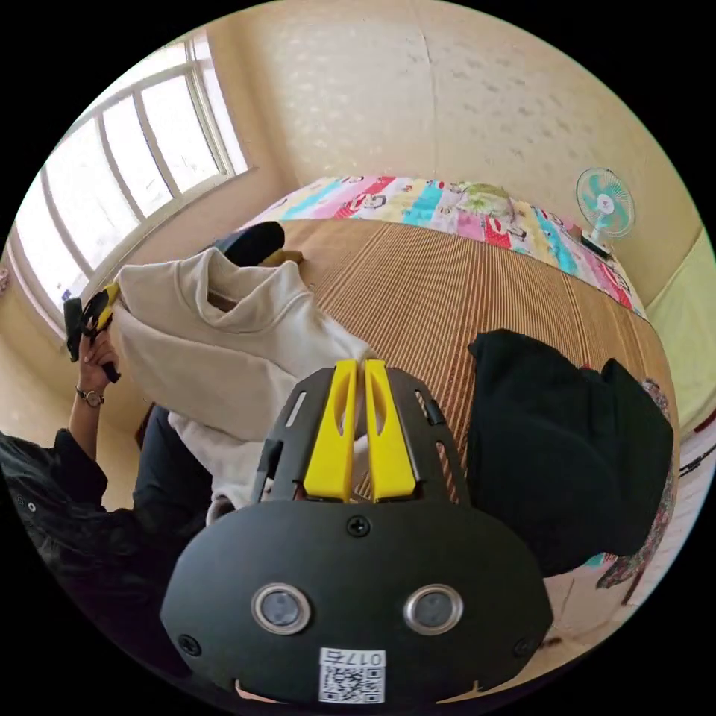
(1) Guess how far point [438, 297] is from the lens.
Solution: about 51.2 cm
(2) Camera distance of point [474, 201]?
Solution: about 79.6 cm
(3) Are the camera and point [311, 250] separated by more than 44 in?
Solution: nope
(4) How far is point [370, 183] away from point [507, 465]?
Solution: about 157.5 cm
